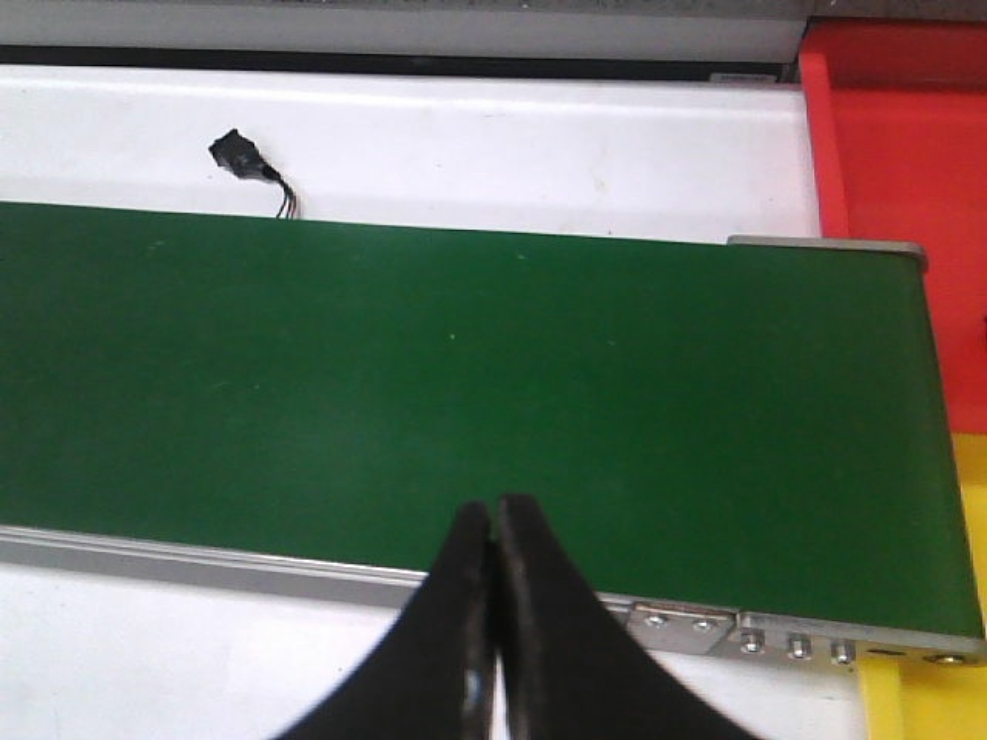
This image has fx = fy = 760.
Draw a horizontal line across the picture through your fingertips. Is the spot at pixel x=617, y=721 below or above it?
Below.

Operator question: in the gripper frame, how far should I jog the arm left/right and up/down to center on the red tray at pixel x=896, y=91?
Right: 22.7 centimeters, then up: 5.7 centimeters.

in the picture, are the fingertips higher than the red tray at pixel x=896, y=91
No.

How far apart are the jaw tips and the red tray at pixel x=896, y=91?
43.3 centimeters.

